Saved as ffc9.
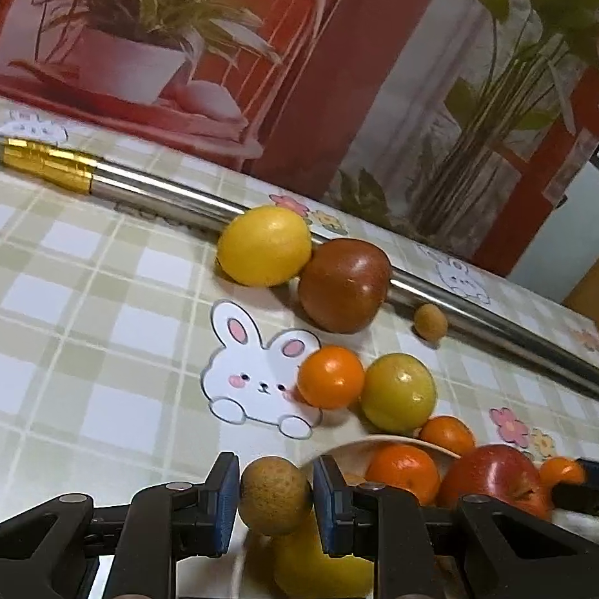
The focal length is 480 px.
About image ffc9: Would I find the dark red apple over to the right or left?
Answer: Right
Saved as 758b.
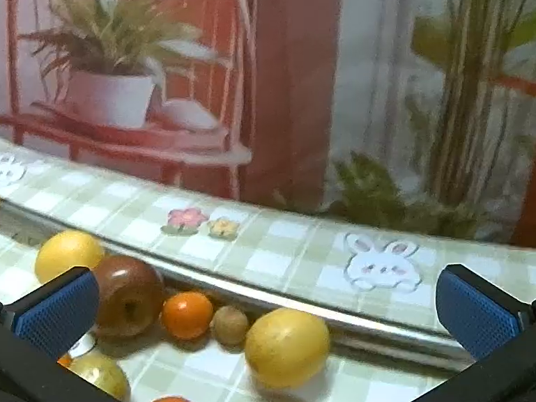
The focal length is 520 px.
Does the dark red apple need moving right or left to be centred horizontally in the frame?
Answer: Right
